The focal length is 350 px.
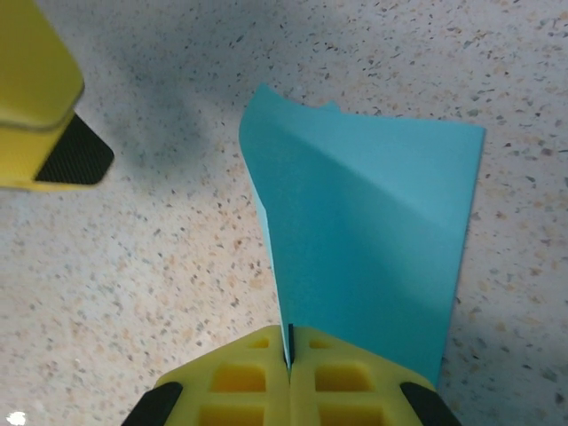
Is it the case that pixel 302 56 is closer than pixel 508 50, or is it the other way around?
pixel 508 50

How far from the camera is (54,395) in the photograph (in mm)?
154

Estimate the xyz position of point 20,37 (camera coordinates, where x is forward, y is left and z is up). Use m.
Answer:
(0.066, 0.050, 0.034)

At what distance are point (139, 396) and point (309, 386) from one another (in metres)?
0.108

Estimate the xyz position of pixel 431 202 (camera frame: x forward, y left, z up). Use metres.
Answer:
(0.124, -0.053, 0.005)

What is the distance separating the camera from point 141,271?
0.164 metres

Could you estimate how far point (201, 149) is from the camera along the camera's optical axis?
7.15 inches

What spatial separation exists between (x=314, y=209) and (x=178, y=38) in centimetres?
17.1

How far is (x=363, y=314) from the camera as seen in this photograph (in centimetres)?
11.9

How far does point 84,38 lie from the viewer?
28.8cm

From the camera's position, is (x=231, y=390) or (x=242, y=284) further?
(x=242, y=284)

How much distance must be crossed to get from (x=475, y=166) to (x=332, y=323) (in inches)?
3.00

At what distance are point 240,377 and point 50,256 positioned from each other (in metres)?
0.174

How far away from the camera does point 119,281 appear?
16.7 centimetres

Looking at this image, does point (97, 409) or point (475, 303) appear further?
point (97, 409)

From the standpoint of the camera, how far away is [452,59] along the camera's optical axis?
14.6cm

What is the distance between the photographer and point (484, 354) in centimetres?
10.2
